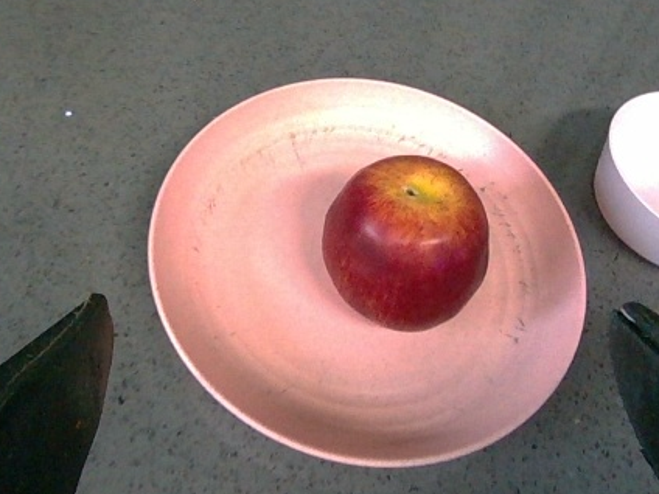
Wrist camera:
Q1. What's the apple @ (407,241)'s width in millimeters? Format: JSON
A1. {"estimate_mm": 77}

